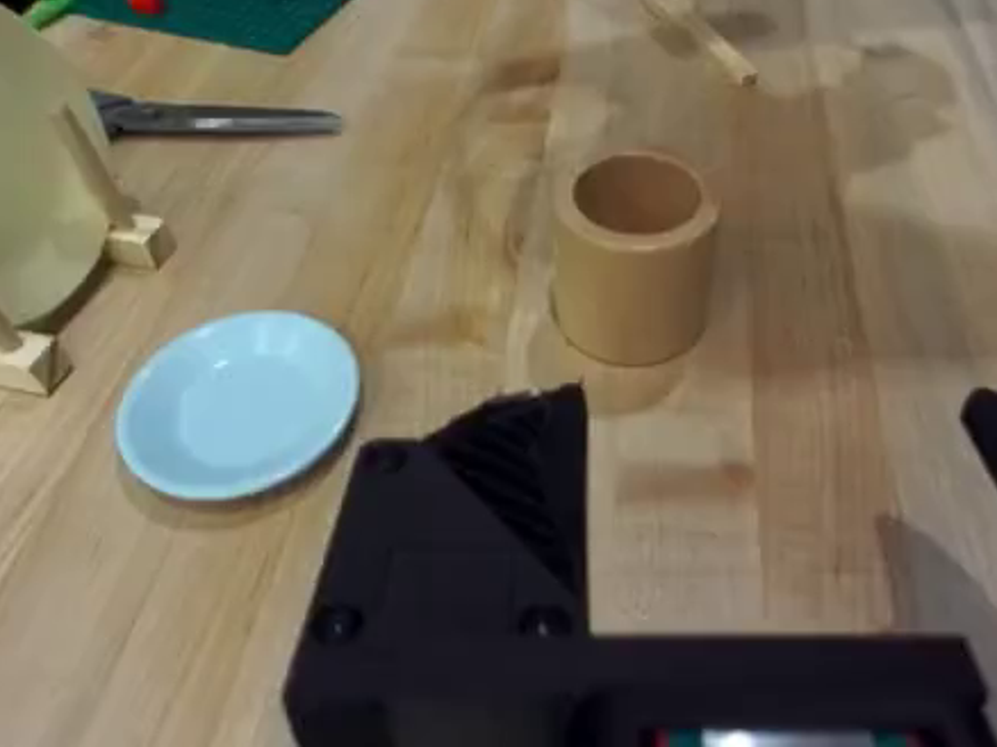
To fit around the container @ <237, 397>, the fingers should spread 0.08 m.
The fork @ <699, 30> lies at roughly 0.46 m from the camera.
